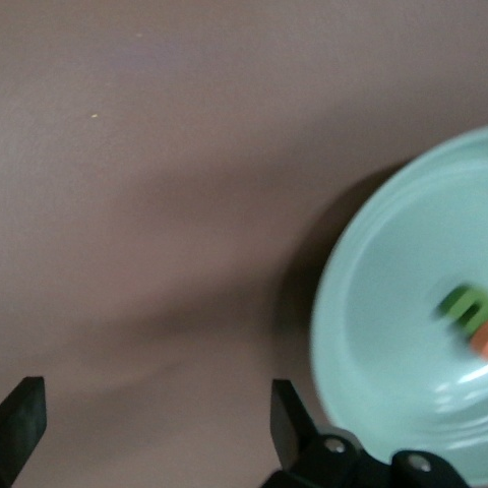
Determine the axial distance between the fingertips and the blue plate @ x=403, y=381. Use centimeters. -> ~6.3 centimeters
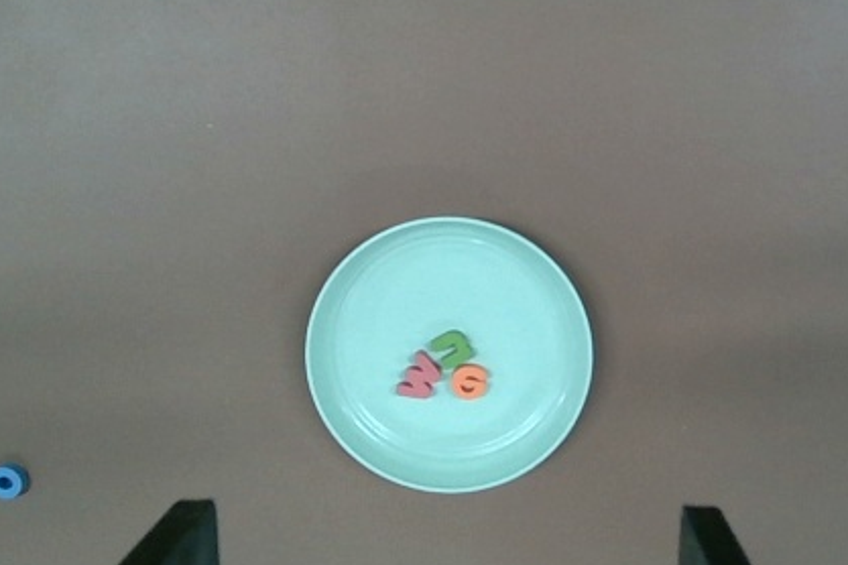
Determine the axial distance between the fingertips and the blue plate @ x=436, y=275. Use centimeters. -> ~39.0 centimeters
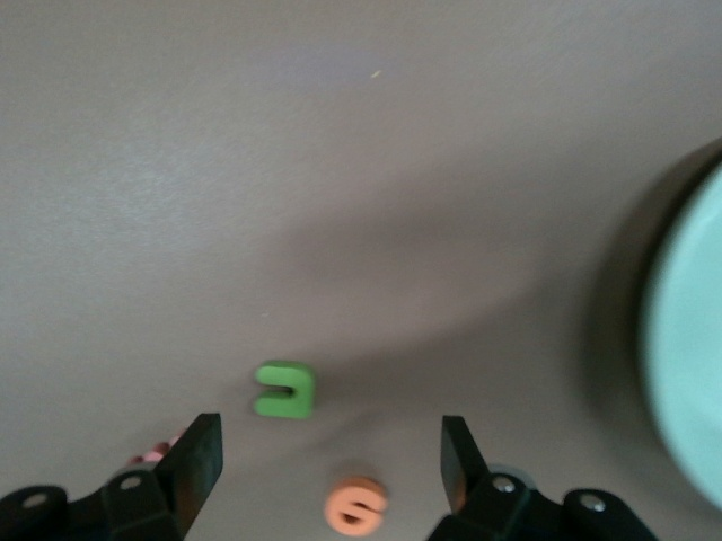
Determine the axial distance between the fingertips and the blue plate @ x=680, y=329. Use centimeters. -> ~2.6 centimeters
